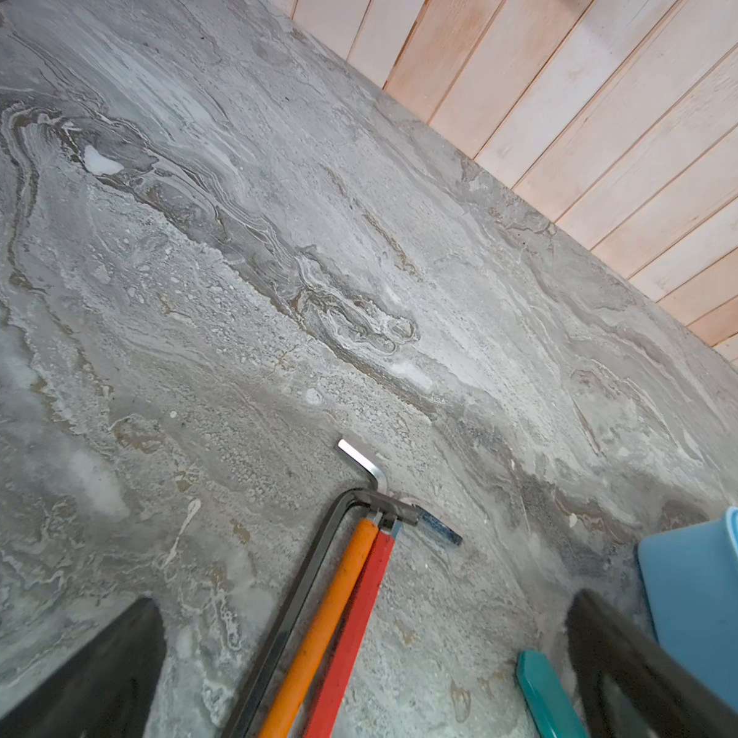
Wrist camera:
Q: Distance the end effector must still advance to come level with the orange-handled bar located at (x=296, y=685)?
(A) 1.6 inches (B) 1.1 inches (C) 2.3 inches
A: A
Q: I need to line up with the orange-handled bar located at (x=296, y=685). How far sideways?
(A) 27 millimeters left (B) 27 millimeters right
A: A
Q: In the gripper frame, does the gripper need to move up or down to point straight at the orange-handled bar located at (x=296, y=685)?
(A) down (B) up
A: A
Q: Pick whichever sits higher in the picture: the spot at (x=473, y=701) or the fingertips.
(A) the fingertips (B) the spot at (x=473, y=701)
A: A
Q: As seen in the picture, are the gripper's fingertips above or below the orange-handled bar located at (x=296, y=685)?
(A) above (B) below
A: A
